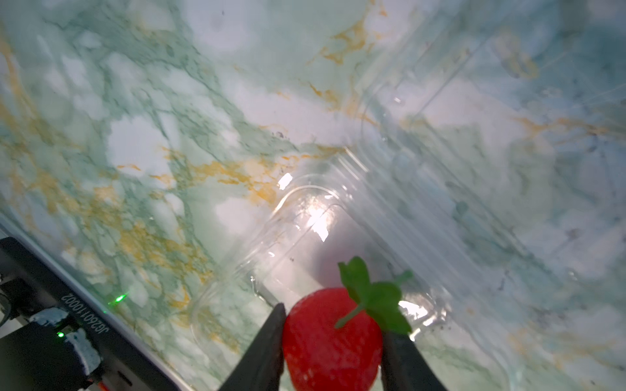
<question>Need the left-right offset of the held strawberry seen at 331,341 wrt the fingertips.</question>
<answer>Right by 0.2 cm.</answer>
